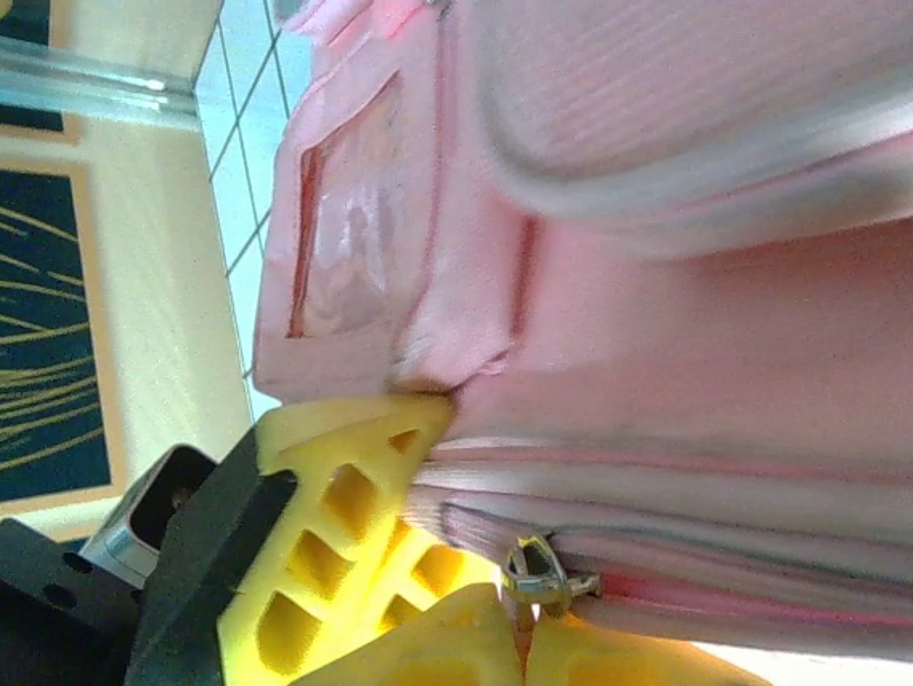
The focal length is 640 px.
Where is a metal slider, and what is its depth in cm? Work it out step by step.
Location: (535, 579)
Edge pixels: (531, 535), (564, 613)
Apparent size = √((564 - 531)² + (613 - 535)²) = 85 px
True size ≈ 1.2 cm
Distance = focal length × true size / apparent size = 640 × 1.2 / 85 = 9.0 cm
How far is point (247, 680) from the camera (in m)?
0.097
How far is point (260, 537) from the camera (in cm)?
10.0
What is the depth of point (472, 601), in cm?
8.5
